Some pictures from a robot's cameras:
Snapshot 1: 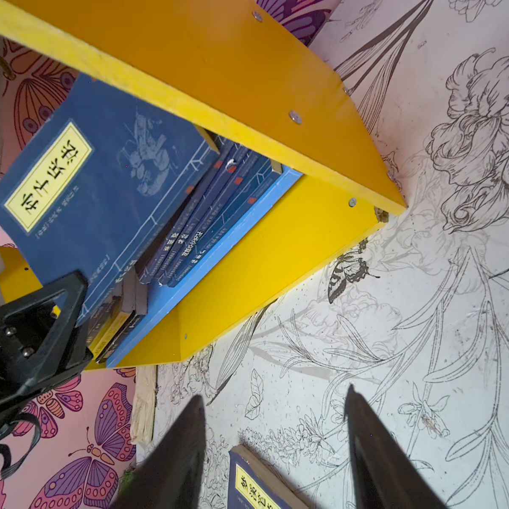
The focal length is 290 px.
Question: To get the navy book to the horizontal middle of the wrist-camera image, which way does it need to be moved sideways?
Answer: Right

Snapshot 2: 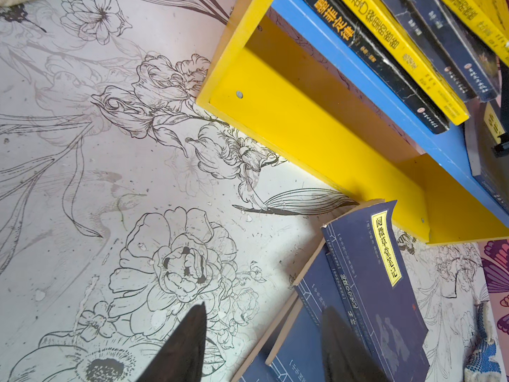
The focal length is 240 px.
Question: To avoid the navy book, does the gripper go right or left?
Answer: Left

